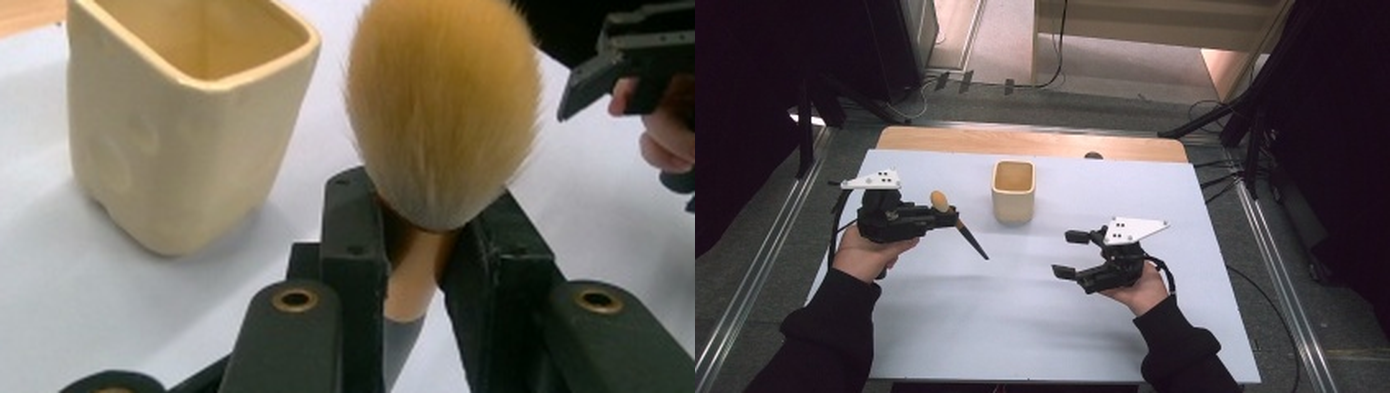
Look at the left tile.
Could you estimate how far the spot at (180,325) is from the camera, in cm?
25.2 centimetres.
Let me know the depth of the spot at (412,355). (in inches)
11.1 inches.
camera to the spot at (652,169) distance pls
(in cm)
48.8 centimetres.
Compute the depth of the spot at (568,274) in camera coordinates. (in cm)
36.3 centimetres.
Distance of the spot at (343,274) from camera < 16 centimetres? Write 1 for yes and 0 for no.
1
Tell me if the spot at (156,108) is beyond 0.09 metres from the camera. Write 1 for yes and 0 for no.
1
